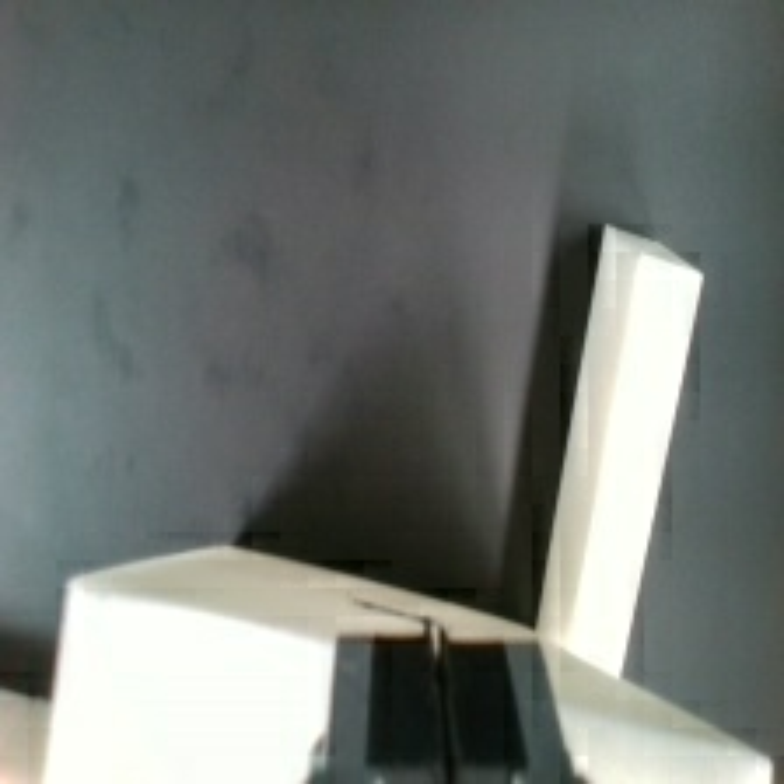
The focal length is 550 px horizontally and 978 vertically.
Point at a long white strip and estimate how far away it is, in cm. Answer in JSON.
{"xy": [642, 306], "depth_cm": 17.6}
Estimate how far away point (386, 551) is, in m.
0.222
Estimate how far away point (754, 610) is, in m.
0.232
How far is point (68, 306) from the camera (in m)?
0.200
